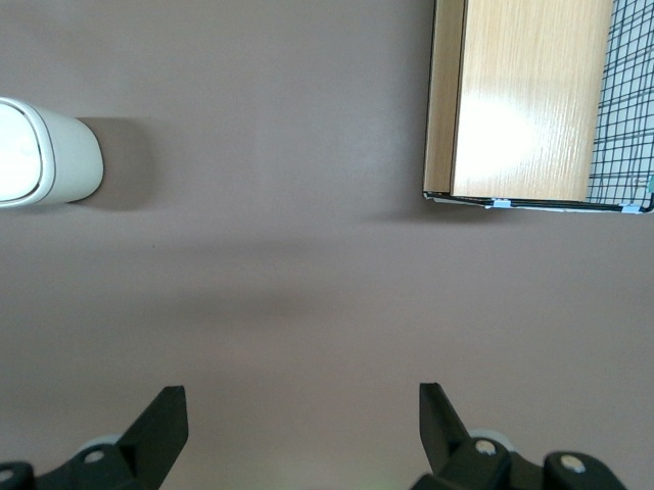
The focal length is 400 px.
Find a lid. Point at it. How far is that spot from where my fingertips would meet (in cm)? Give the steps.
Where the fingertips would meet: at (306, 380), depth: about 15.5 cm
Lid: at (21, 165), depth: about 47.0 cm
Ahead = object depth - fingertip depth = 47.0 - 15.5 = 31.5 cm
Right of the fingertips: about -36.4 cm
Down from the fingertips: about -15.0 cm
Distance = sqrt(ahead^2 + right^2 + down^2) = sqrt(31.5^2 + (-36.4)^2 + (-15.0)^2) = 50.4 cm
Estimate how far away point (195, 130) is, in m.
0.597
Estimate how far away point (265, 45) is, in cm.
57.8
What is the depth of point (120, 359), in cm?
65.4
